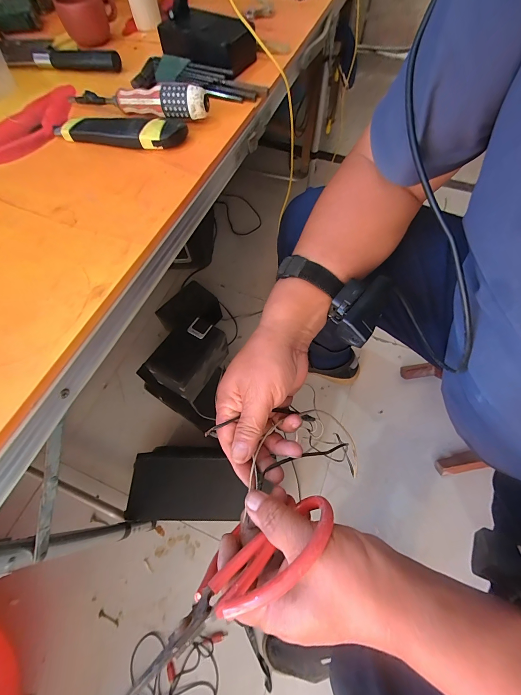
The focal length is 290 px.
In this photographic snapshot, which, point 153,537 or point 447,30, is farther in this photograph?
point 153,537

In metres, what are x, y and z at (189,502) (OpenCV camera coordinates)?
(-0.133, 0.292, 0.545)

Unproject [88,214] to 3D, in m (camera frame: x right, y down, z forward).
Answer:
(-0.168, -0.129, 0.282)

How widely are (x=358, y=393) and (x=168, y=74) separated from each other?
0.71 metres

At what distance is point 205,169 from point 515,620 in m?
0.43

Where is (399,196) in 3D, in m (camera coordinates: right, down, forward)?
(0.138, -0.150, 0.283)

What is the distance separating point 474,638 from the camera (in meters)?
0.16

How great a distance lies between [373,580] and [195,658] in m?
0.57

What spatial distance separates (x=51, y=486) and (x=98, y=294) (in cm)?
18.4

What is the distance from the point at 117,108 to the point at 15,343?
0.32 m

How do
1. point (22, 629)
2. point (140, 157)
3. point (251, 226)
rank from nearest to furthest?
point (140, 157), point (22, 629), point (251, 226)

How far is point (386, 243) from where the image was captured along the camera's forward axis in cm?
29.3

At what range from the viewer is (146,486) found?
0.56 metres

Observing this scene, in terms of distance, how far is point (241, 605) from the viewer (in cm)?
17.6

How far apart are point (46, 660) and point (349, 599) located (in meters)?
0.69

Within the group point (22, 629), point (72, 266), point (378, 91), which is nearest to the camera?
point (72, 266)

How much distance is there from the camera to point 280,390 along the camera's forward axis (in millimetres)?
249

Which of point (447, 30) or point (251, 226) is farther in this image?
point (251, 226)

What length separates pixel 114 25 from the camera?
17.24 inches

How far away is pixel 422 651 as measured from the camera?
0.17 meters

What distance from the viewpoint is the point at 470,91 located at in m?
0.18

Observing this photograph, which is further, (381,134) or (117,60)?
(117,60)

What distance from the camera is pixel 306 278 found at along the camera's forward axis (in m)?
0.27
